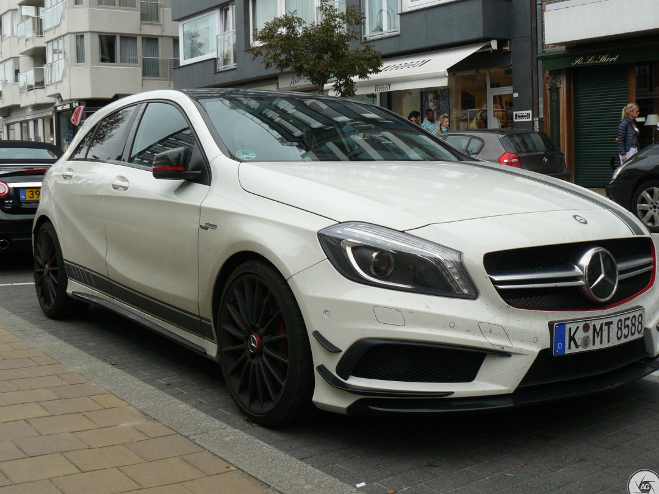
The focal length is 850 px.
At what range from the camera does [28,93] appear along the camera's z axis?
49.2m

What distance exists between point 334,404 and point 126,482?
33.7 inches

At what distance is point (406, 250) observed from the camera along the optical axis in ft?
10.9

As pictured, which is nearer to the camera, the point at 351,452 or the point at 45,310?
the point at 351,452

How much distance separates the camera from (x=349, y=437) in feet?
12.3

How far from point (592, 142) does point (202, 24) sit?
17.5m

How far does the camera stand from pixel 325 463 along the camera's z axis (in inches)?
136

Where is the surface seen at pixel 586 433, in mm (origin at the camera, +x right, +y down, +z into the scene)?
(1111, 807, 3686)

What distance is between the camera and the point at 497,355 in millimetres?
3280

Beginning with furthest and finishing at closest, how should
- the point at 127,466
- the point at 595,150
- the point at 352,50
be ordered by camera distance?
the point at 352,50, the point at 595,150, the point at 127,466

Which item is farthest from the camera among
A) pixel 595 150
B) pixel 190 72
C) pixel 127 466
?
pixel 190 72

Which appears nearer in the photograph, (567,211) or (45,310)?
(567,211)

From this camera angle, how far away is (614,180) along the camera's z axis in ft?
40.1

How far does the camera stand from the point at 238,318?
12.9ft

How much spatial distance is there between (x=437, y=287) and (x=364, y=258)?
31 cm

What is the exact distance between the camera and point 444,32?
21090mm

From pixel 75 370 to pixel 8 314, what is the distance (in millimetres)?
1974

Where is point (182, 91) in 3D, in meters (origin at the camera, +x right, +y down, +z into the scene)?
(-0.86, -0.91, 5.00)

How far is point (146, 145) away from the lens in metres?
5.12

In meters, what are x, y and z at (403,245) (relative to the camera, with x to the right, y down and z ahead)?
(0.29, -0.01, 3.33)

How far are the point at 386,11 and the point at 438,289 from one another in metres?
21.0

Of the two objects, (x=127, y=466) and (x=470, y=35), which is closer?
(x=127, y=466)

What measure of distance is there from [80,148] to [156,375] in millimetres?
2114
